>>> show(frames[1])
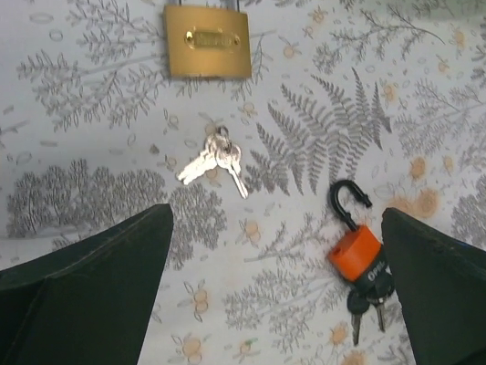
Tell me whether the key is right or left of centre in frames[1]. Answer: right
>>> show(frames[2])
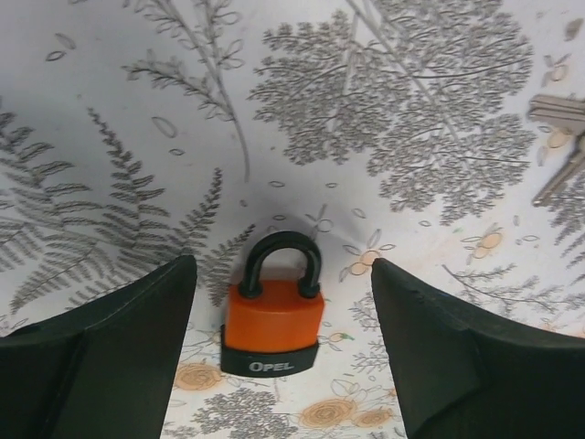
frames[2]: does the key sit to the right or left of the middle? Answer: right
